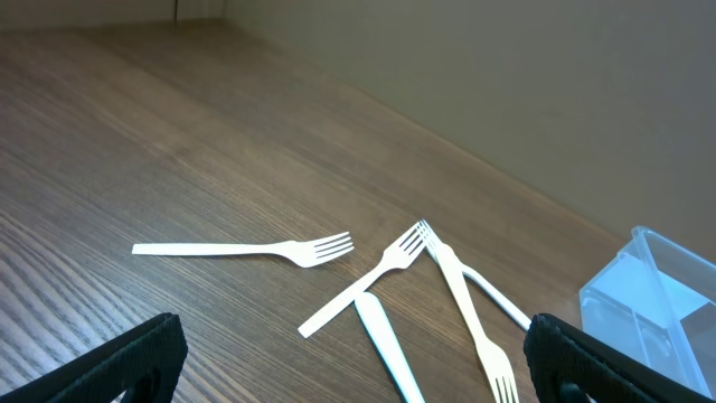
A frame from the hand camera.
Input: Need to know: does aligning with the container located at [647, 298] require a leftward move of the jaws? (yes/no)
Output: No.
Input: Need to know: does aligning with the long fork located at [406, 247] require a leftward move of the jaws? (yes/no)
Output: No.
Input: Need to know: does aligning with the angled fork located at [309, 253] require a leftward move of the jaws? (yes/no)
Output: Yes.
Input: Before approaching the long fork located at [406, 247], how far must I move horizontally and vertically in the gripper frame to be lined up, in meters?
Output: right 0.049 / down 0.131
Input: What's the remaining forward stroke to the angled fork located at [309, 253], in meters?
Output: 0.195
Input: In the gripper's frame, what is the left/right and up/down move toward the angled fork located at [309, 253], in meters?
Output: left 0.043 / down 0.108
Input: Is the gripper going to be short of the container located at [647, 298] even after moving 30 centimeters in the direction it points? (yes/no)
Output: No.
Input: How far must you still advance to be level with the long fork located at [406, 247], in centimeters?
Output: 23.9
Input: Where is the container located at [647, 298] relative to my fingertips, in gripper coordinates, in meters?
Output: right 0.249 / down 0.138 / forward 0.171
